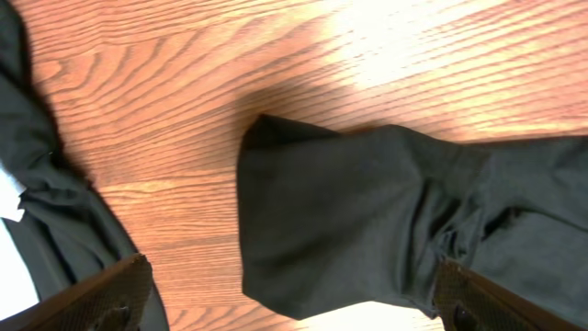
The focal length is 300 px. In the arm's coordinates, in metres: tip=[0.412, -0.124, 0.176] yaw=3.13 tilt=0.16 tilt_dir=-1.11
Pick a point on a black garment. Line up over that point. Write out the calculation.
Black garment: pixel (384, 200)
Spot straight below the gripper: (308, 146)
Gap right in the image ≈ 0.064 m
Gap up in the image ≈ -0.042 m
Image right, in the arm's axes = (cos(yaw), sin(yaw)) = (cos(3.13), sin(3.13)) = (-1.000, 0.012)
Image up, in the arm's axes = (-sin(yaw), cos(yaw)) = (-0.012, -1.000)
Move = gap right × image right + gap up × image up = 0.064 × (-1.000, 0.012) + (-0.042) × (-0.012, -1.000) = (-0.063, 0.043) m
Target = tip + move = (0.412, -0.124) + (-0.063, 0.043) = (0.349, -0.081) m
Distance to move = √((-0.063)² + 0.043²) = 0.076 m
Lined up to begin with (within 0.02 m)? 0.076 ≥ 0.02, so no
